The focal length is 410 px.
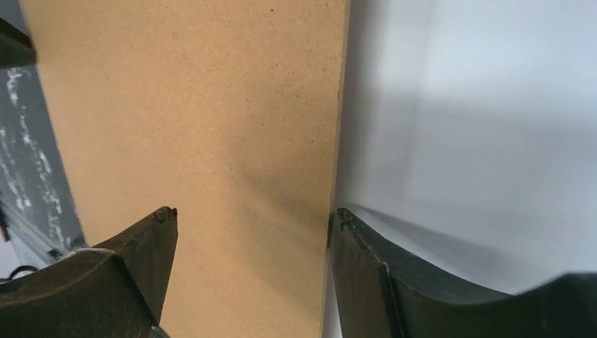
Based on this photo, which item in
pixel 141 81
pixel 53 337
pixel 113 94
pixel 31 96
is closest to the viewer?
pixel 53 337

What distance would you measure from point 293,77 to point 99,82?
168mm

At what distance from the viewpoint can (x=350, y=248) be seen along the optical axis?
110mm

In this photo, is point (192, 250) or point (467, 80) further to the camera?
point (192, 250)

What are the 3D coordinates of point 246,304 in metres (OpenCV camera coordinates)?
(-0.029, 0.076, 0.225)

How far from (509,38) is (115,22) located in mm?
188

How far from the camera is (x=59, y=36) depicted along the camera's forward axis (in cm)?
26.6

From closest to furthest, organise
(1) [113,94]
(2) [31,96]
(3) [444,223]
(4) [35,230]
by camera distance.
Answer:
(3) [444,223], (1) [113,94], (2) [31,96], (4) [35,230]

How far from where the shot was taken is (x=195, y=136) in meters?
0.197

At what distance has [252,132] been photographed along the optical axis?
0.168 metres

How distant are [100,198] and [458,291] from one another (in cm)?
31.8

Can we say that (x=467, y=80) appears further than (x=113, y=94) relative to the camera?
No

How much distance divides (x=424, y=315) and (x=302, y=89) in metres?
0.096

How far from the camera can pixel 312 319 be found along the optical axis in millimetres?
188

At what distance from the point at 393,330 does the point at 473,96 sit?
81 millimetres

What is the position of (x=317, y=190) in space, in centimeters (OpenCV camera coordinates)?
(0.7, 0.8, 15.6)

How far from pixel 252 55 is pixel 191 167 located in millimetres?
82

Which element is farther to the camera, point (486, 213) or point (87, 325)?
point (486, 213)

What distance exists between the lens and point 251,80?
156mm

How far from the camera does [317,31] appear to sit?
0.129 m

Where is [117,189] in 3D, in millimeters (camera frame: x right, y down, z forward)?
(-136, 15, 295)

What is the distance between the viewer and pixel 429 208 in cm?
14.9

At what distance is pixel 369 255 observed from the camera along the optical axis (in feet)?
0.317
